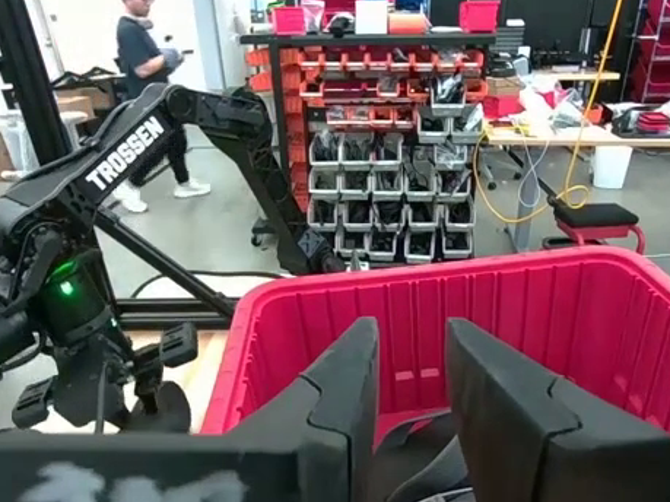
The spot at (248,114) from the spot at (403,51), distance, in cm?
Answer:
181.8 cm
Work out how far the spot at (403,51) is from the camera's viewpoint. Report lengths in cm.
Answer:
215.2 cm
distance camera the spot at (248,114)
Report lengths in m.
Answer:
0.554 m
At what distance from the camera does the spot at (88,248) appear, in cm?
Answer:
46.8 cm
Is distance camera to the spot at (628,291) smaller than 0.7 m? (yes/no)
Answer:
yes
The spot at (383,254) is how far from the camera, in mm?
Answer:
2524 mm
